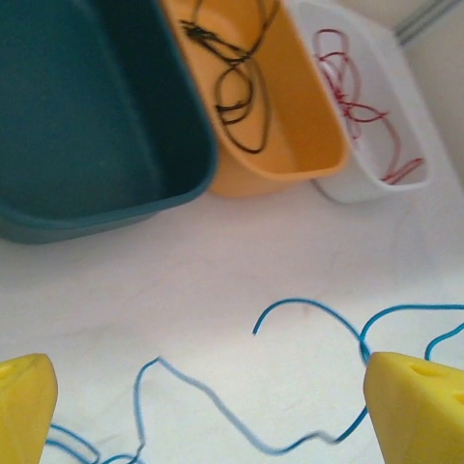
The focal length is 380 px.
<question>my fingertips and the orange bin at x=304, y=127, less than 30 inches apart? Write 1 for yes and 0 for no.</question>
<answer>1</answer>
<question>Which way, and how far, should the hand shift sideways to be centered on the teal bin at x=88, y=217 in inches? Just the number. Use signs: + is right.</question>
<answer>-2.4</answer>
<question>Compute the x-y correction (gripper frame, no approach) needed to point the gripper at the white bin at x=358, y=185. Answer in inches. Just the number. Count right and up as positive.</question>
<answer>6.0, -2.1</answer>
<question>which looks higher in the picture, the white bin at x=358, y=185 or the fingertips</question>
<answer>the white bin at x=358, y=185</answer>
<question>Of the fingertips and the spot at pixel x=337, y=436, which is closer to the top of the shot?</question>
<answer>the fingertips</answer>
